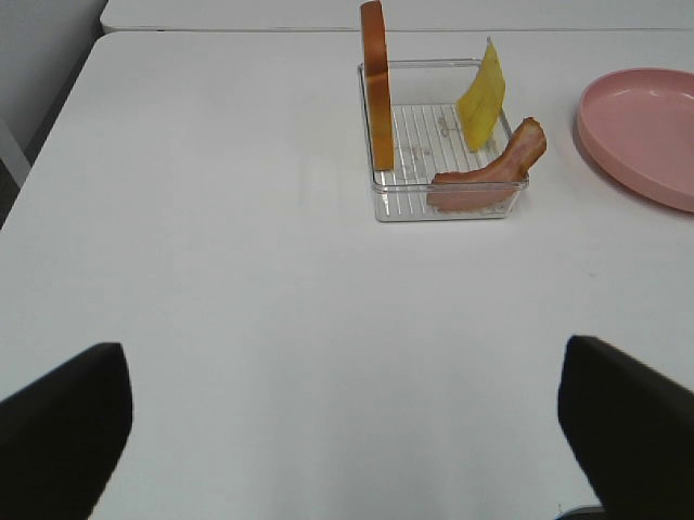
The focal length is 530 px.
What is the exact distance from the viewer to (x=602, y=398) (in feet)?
0.34

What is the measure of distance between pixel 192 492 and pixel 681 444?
0.32 m

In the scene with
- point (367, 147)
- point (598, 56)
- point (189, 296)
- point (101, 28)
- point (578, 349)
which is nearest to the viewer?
point (578, 349)

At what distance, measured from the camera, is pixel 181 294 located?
16.92 inches

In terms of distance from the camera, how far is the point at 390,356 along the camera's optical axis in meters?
0.40

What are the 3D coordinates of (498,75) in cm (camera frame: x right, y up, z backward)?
(14.6, 15.3, -51.1)

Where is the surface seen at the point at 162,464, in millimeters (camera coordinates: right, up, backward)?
(-117, -146, -345)

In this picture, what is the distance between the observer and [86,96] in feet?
1.95

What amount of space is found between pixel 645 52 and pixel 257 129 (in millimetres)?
492

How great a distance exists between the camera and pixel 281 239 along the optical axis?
0.47m

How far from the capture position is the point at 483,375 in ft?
1.27

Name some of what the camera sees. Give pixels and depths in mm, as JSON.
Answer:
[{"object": "cheese slice", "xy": [483, 96], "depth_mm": 541}]

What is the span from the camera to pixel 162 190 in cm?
50.5

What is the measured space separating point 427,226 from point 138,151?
0.30m

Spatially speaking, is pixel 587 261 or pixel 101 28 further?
pixel 101 28

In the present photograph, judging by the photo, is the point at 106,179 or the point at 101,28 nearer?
the point at 106,179

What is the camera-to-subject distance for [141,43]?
2.190 feet

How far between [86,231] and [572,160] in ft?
1.52
